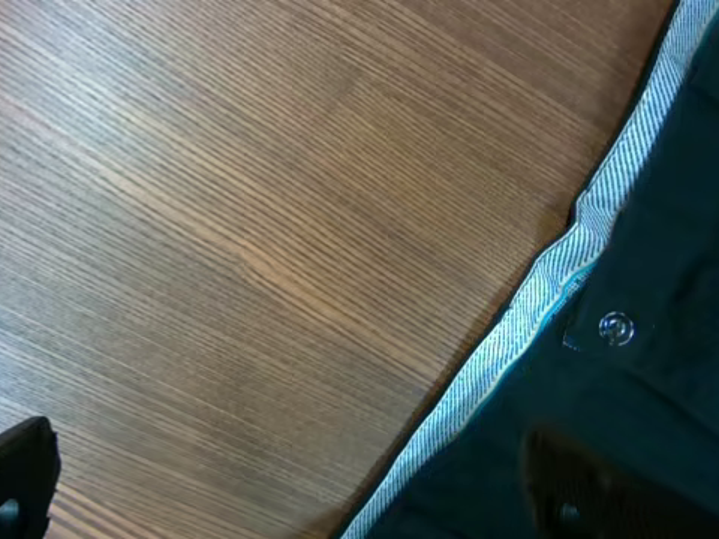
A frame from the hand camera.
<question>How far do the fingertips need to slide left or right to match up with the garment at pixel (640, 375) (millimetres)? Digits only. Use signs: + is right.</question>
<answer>168</answer>
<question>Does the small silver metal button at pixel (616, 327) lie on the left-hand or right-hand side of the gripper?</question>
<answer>right</answer>
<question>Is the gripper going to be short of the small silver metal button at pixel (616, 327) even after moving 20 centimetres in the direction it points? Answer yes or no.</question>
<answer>No</answer>
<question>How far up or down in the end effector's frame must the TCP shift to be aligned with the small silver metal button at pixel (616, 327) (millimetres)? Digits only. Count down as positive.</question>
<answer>52</answer>
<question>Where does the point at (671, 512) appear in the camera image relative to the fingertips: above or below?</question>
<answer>Below</answer>
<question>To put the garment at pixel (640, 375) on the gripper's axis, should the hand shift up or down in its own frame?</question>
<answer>down</answer>
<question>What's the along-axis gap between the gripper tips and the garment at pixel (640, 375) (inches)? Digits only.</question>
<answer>4.6</answer>
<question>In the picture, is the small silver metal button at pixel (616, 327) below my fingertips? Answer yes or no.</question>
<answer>No</answer>
